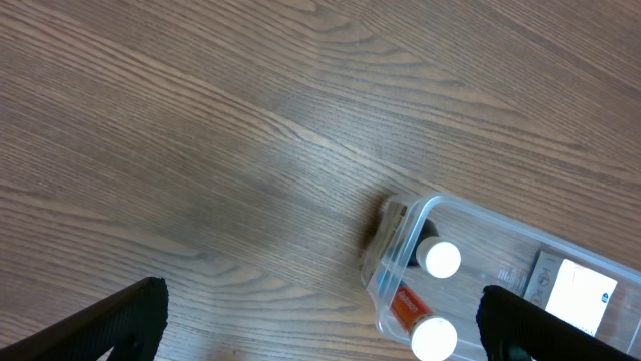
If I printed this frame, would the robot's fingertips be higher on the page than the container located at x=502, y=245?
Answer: No.
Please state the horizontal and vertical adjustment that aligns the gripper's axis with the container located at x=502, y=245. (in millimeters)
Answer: It's 220 millimeters right and 171 millimeters down.
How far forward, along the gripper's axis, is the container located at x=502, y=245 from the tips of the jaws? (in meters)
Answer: About 0.250 meters.
